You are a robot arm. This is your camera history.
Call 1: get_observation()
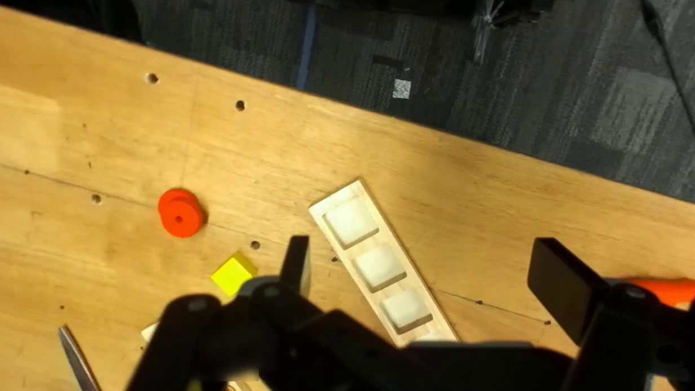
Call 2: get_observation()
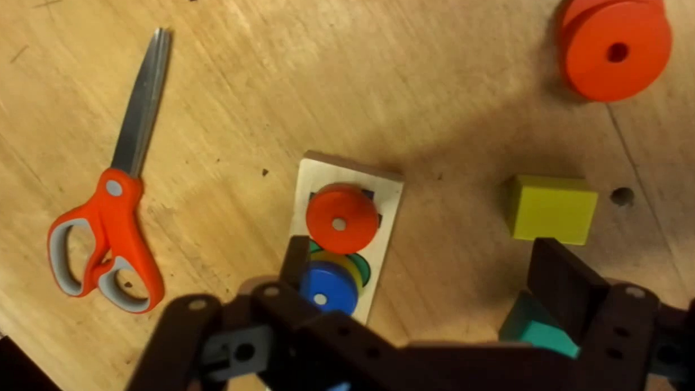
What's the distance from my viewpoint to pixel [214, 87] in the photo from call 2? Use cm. 21.7
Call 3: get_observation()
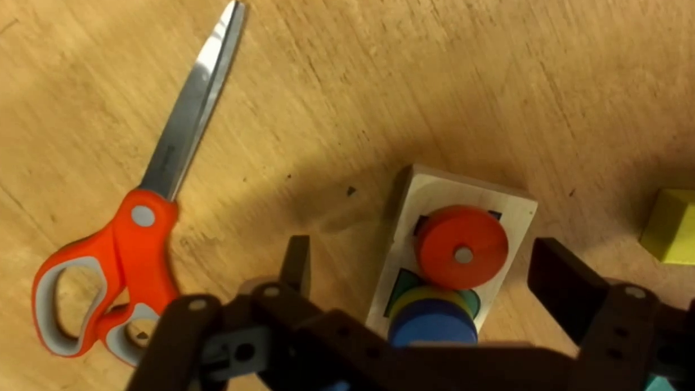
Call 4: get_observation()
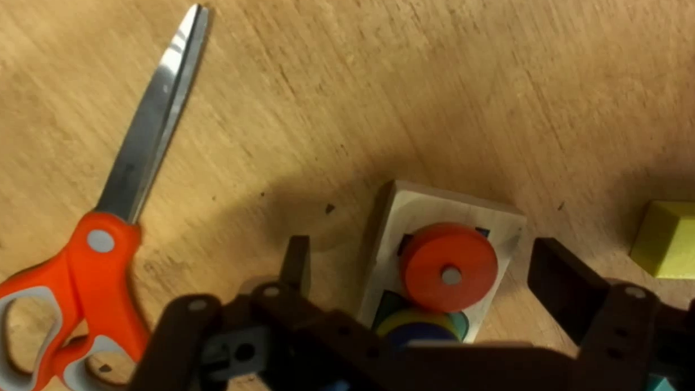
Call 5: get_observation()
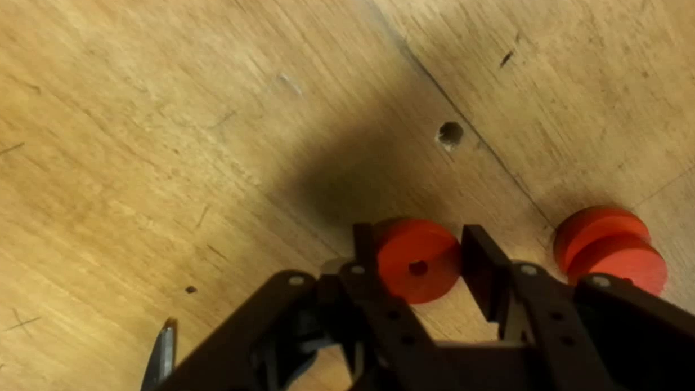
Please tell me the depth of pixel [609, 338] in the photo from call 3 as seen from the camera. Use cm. 9.0
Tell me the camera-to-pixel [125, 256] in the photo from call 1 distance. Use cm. 41.2
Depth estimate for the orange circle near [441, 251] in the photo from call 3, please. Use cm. 16.8
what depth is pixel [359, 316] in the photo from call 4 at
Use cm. 17.9
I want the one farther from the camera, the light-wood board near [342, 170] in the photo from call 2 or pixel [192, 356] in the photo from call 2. light-wood board near [342, 170] in the photo from call 2
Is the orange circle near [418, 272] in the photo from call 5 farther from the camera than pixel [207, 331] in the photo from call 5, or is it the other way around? pixel [207, 331] in the photo from call 5
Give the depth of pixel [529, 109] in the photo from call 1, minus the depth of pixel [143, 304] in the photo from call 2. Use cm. 90.9
